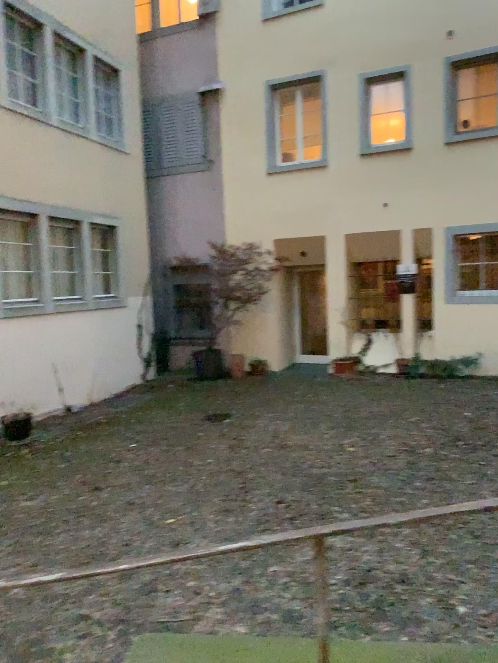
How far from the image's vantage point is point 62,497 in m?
4.65

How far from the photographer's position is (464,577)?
3080 millimetres

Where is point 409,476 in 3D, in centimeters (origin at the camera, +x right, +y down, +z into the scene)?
(140, 131, 474)

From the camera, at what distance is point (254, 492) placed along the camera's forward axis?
464cm

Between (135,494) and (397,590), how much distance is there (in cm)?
247

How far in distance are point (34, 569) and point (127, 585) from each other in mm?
658

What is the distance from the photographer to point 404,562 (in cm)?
327

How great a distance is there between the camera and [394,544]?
3512mm

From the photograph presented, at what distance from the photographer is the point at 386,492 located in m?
4.43

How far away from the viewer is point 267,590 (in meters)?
3.07

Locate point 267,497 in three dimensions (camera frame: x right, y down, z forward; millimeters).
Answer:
(158, 1426, 4523)

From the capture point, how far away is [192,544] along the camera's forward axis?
12.3ft

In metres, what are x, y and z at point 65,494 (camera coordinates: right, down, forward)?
(-1.57, 1.46, 4.70)

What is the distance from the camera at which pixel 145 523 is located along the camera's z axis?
4.13 m
